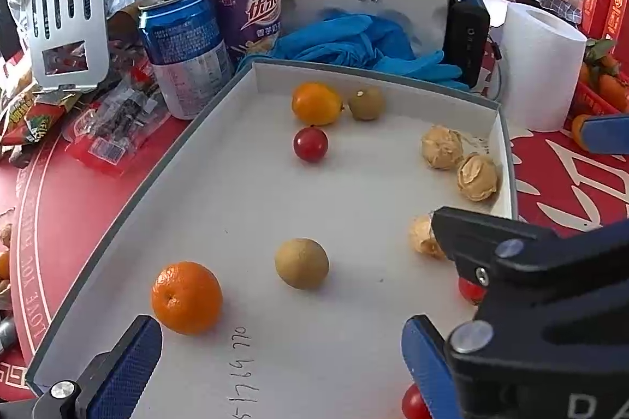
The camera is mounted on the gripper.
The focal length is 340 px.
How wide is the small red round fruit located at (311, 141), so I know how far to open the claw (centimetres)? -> My estimate is 2.3 centimetres.
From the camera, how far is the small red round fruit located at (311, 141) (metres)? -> The depth is 0.211 metres.
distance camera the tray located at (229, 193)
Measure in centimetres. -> I'd say 21.7 centimetres.
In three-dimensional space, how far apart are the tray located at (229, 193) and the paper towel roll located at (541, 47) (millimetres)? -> Just about 267 millimetres.
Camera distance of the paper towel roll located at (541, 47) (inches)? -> 6.7 inches or so.
